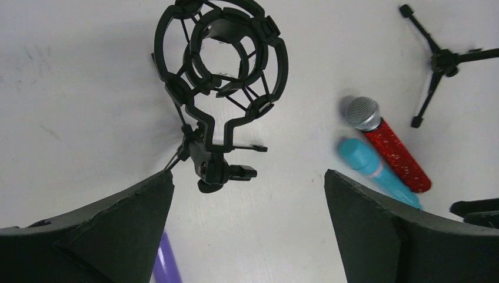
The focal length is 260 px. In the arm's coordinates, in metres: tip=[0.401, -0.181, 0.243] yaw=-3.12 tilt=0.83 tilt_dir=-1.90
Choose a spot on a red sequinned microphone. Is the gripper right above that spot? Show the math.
Red sequinned microphone: pixel (362, 116)
Where the gripper would land: (235, 166)
Offset right in the image ≈ 0.242 m
Offset up in the image ≈ 0.033 m
Image right, in the arm's axes = (cos(yaw), sin(yaw)) = (cos(-3.12), sin(-3.12)) = (-1.000, -0.022)
Image up, in the arm's axes = (-sin(yaw), cos(yaw)) = (0.022, -1.000)
Move = offset right × image right + offset up × image up = 0.242 × (-1.000, -0.022) + 0.033 × (0.022, -1.000) = (-0.241, -0.038) m
Goal = tip + move = (0.401, -0.181) + (-0.241, -0.038) = (0.160, -0.219) m
Distance to move = √((-0.241)² + (-0.038)²) = 0.244 m
Lined up (within 0.02 m)? 0.244 ≥ 0.02, so no
